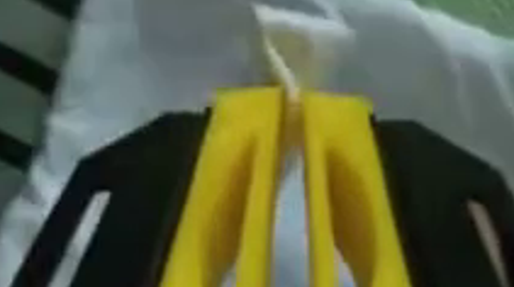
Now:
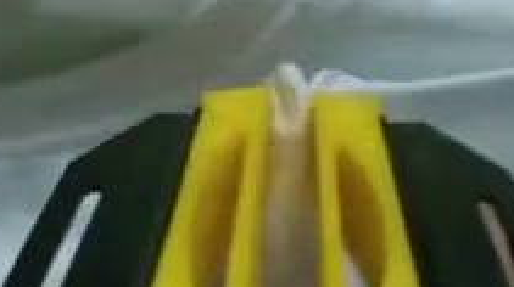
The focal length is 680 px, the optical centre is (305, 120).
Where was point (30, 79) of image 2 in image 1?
out of view
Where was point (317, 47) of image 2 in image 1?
out of view
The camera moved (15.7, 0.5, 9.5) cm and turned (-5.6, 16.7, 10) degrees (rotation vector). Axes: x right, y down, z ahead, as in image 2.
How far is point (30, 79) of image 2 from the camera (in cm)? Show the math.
Match in image 1: out of view, so can't triangulate
Depth ≈ 19.1 cm
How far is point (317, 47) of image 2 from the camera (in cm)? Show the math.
Match in image 1: out of view, so can't triangulate
Depth ≈ 19.5 cm
